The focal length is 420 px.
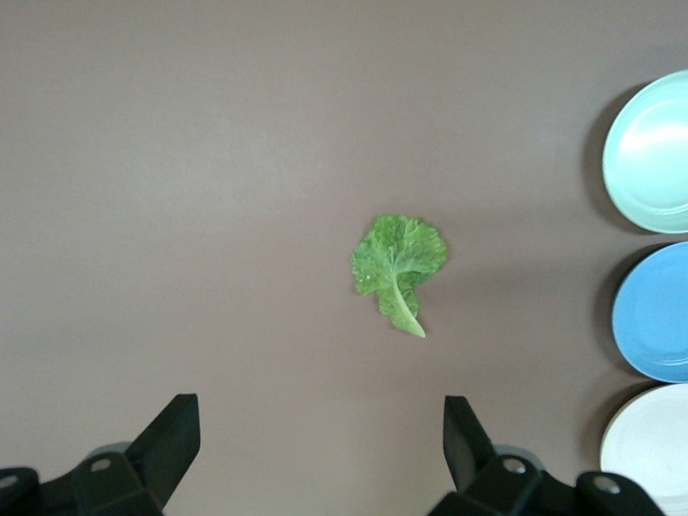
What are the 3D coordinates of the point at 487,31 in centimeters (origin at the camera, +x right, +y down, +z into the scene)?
(17.8, -29.4, 52.5)

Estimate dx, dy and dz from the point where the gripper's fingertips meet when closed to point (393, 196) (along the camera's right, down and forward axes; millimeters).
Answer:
(73, -152, 401)

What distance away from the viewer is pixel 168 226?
22.82 inches

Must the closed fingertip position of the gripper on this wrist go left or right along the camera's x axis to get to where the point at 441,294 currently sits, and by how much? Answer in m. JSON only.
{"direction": "right", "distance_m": 0.142}

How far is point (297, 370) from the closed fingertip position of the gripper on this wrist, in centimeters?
46.2

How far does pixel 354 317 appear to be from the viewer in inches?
23.47

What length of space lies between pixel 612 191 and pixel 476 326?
248mm

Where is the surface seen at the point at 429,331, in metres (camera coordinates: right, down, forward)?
(0.117, 0.099, 0.597)

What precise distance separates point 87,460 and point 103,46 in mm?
603

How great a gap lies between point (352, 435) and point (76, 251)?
19.02 inches

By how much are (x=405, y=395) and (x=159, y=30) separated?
0.601 metres

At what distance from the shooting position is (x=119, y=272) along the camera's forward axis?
23.36 inches

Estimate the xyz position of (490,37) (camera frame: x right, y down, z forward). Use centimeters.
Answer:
(18.3, -28.7, 52.6)

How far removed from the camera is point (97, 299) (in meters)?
0.601

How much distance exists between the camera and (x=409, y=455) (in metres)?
0.630

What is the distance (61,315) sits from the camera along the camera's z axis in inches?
23.91

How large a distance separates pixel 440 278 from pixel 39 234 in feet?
1.874

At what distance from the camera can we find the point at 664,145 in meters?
0.532

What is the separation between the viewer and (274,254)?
583 mm

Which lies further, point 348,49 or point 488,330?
point 488,330

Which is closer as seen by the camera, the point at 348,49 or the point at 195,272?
the point at 348,49

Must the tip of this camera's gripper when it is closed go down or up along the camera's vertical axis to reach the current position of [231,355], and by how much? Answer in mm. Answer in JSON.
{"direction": "down", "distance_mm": 74}

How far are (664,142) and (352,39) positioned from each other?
0.424 metres

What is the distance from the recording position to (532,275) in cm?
57.8
